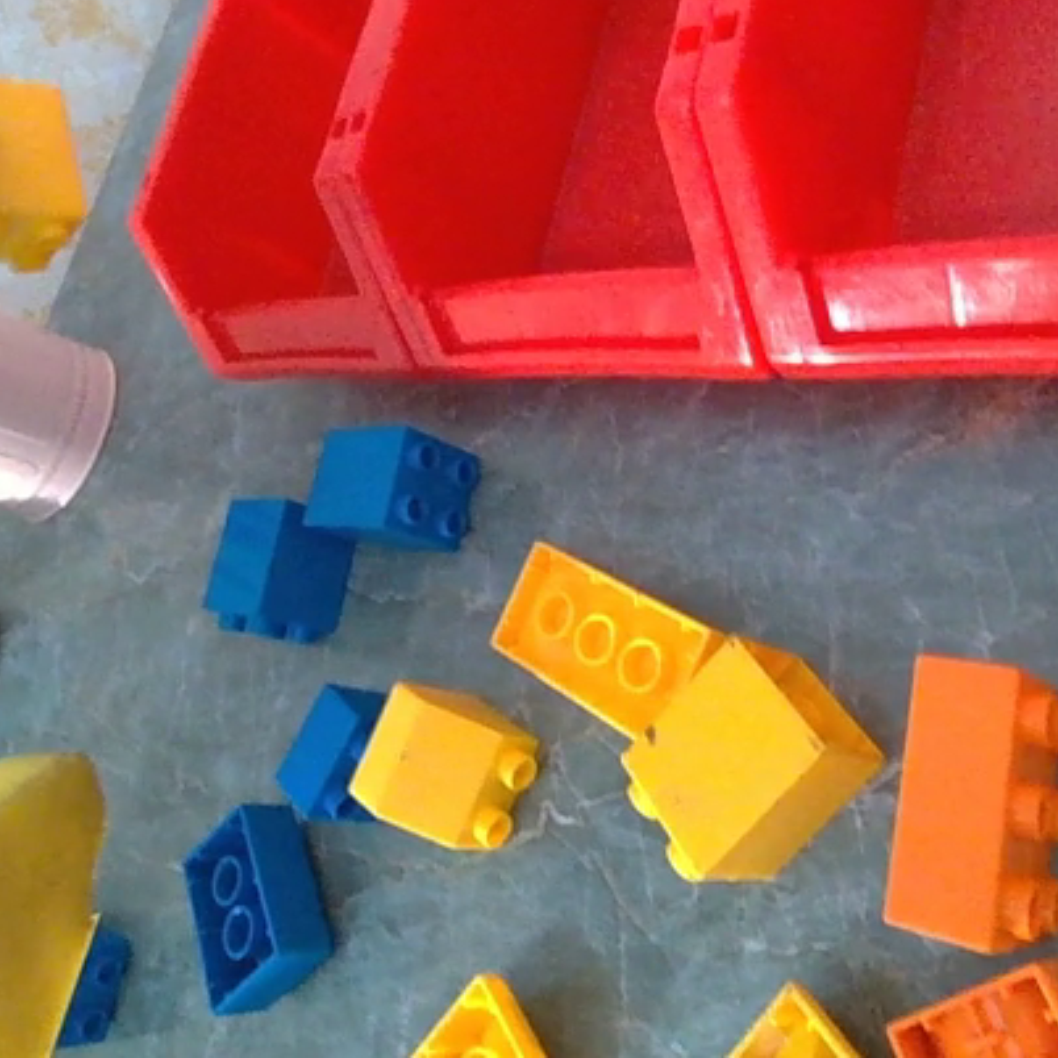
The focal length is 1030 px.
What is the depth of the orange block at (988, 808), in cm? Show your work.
Actual span ≈ 4.8 cm
Opposite edges: (971, 947), (1006, 665)
Apparent span = sqrt((1006 - 971)^2 + (947 - 665)^2) = 284 px
Distance from the camera = focal length * actual span / apparent span = 1030 * 4.8 / 284 = 17.4 cm
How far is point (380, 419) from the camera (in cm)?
36.7
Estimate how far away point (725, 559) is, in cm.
26.4
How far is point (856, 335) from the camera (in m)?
0.22
